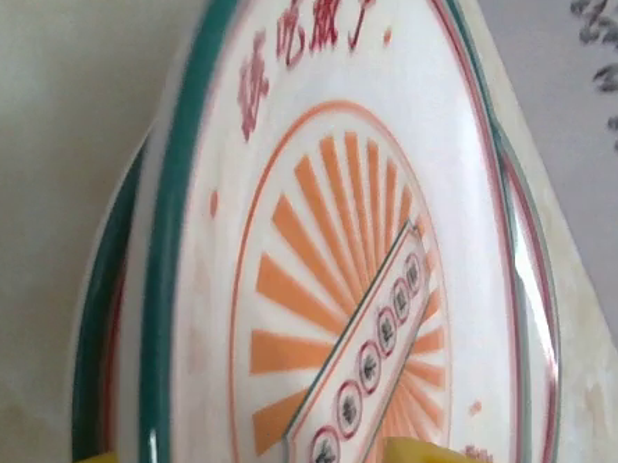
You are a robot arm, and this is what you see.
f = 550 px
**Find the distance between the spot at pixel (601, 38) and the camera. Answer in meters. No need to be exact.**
0.25

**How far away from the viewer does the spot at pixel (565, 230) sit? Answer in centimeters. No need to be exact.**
32

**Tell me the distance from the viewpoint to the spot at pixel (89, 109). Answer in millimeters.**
119

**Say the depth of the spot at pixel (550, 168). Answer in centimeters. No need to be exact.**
30

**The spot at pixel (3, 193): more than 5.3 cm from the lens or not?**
yes

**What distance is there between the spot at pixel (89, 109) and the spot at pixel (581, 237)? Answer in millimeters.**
288

